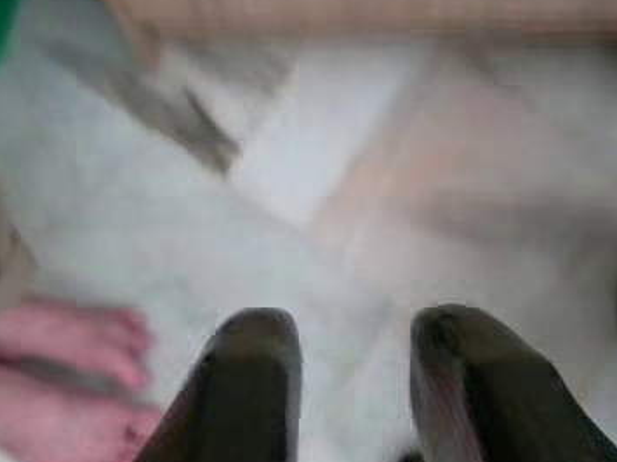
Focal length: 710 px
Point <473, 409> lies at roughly 70 millimetres from the camera.
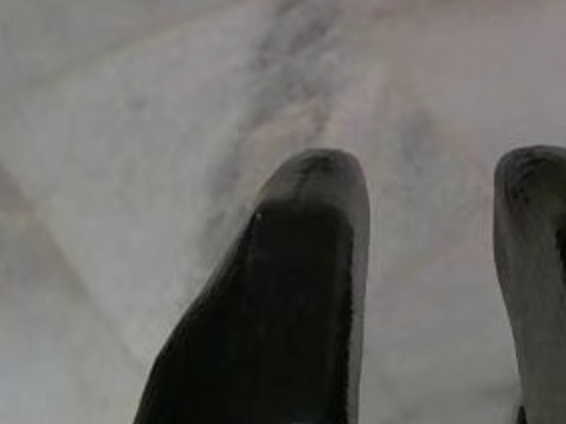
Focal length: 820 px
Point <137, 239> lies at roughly 720 millimetres from the camera.
